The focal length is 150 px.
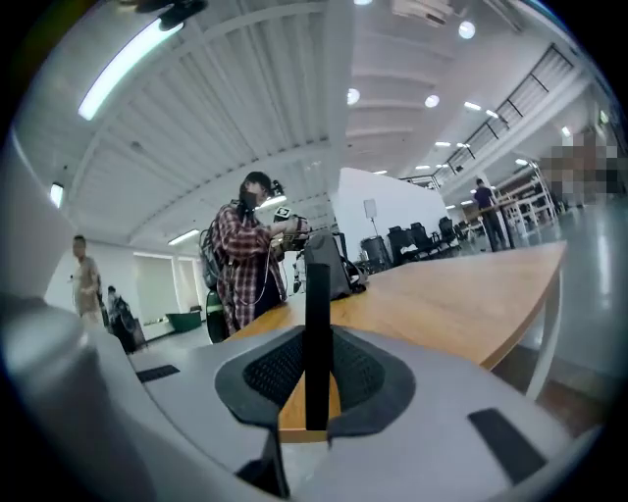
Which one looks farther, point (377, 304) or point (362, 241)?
point (362, 241)

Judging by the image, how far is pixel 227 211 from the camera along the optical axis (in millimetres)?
672

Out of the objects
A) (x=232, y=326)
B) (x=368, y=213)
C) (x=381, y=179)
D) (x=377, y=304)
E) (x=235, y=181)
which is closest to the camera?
(x=377, y=304)

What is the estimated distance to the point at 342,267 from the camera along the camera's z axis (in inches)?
22.68

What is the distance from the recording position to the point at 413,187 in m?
3.613

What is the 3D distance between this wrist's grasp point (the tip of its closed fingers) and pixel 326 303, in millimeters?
20

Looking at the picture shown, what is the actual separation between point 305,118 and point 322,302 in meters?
2.524

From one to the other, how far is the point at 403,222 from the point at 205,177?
4.469 metres

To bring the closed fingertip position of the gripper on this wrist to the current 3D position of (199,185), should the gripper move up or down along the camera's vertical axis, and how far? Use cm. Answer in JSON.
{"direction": "up", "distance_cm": 129.5}

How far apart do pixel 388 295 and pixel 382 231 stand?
3.398 metres

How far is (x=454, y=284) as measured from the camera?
301 millimetres

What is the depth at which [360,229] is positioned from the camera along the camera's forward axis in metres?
3.478

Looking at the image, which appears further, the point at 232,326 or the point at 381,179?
the point at 381,179

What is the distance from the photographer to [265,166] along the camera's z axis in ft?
7.085

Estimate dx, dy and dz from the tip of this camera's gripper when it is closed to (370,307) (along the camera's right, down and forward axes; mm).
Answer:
(147, 95, 272)

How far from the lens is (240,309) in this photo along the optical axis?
623 millimetres

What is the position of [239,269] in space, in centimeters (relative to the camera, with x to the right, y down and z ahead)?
(-38.2, 7.7, 66.4)

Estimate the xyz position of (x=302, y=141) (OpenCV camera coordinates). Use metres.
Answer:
(-0.267, -1.838, 2.091)

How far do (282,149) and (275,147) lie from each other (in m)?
0.128

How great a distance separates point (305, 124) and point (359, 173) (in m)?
2.262

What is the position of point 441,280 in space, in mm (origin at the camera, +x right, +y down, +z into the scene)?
(375, 85, 376)

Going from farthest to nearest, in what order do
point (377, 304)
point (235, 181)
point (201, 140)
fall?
1. point (235, 181)
2. point (201, 140)
3. point (377, 304)

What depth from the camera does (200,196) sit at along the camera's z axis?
2182 millimetres

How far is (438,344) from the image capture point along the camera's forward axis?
139mm

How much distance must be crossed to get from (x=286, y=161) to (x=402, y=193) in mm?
3165

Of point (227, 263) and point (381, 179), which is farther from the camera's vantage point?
point (381, 179)

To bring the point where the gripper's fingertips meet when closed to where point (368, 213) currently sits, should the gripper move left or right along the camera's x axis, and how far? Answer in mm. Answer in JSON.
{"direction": "right", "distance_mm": 1081}
